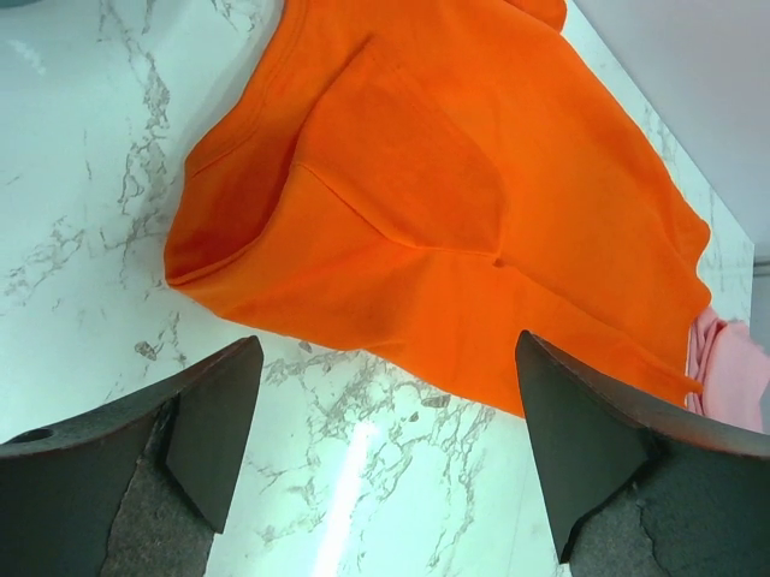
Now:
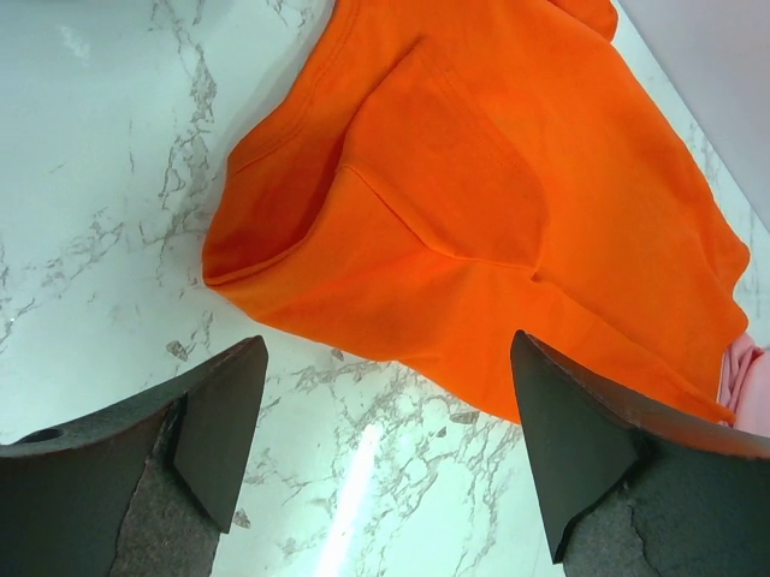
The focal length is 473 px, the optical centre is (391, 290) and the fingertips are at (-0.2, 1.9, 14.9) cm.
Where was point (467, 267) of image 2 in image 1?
[428, 256]
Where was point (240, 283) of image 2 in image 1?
[201, 282]
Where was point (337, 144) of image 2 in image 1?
[292, 143]
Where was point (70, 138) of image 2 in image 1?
[25, 150]
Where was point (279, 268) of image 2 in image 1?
[239, 265]
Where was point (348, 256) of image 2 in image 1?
[308, 251]
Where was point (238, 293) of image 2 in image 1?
[201, 292]
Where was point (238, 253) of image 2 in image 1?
[199, 253]
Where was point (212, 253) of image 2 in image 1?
[173, 254]
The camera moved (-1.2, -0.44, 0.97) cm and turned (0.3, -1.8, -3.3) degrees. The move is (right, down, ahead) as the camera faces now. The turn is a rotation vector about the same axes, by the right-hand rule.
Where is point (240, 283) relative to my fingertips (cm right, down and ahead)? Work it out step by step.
Match in image 1: (201, 282)
Lens distortion: small
With the camera's turn undone = (201, 282) rotated by (-0.3, 1.8, 3.3) degrees = (219, 274)
Shift in x = 219 − 240 = -21 px
Pixels from centre = 219 − 391 = -172 px
Depth = (focal length × move right − pixels from centre × move ahead) / shift = (473 × (-1.2) − (-172) × 0.97) / (-21) = (-567.6 − (-166.84)) / (-21) = -400.76 / (-21) = 19.1 cm
Right of the camera = (x − centre x) × depth / focal length = (240 − 391) × 19.1 / 473 = -6.1 cm
Down from the camera = (y − centre y) × depth / focal length = (283 − 290) × 19.1 / 473 = -0.3 cm
From the fingertips = (right, down, depth) − fingertips = (-6.1, -0.3, 19.1) − (-0.2, 1.9, 14.9) = (-5.9, -2.2, 4.2) cm
Between the fingers? no
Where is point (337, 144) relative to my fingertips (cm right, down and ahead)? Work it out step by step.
Match in image 1: (292, 143)
Lens distortion: small
With the camera's turn undone = (292, 143) rotated by (-0.3, 1.8, 3.3) degrees = (316, 142)
Shift in x = 316 − 337 = -21 px
Pixels from centre = 316 − 391 = -75 px
Depth = (focal length × move right − pixels from centre × move ahead) / shift = (473 × (-1.2) − (-75) × 0.97) / (-21) = (-567.6 − (-72.75)) / (-21) = -494.85 / (-21) = 23.6 cm
Right of the camera = (x − centre x) × depth / focal length = (337 − 391) × 23.6 / 473 = -2.7 cm
Down from the camera = (y − centre y) × depth / focal length = (144 − 290) × 23.6 / 473 = -7.3 cm
From the fingertips = (right, down, depth) − fingertips = (-2.7, -7.3, 23.6) − (-0.2, 1.9, 14.9) = (-2.5, -9.2, 8.7) cm
Between the fingers? no
